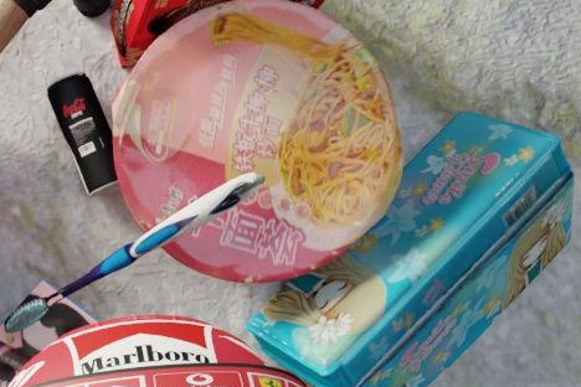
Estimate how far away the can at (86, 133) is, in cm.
77.4
